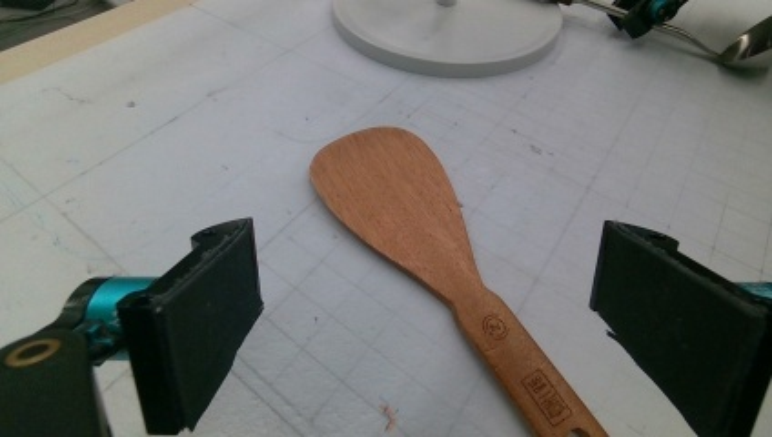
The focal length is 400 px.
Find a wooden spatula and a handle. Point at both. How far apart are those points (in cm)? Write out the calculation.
Wooden spatula: pixel (379, 177), depth ~ 23.4 cm
Handle: pixel (558, 416), depth ~ 15.7 cm
Gap in the image plane ~ 12.6 cm
Depth gap = 23.4 - 15.7 = 7.7 cm
Total distance = sqrt(gap in the image plane**2 + depth gap**2) = sqrt(12.6**2 + 7.7**2) = 14.8 cm
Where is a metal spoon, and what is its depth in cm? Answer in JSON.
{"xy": [747, 53], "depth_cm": 31.1}
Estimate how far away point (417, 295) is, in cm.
19.6
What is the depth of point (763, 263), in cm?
21.4
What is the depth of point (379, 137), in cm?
25.3
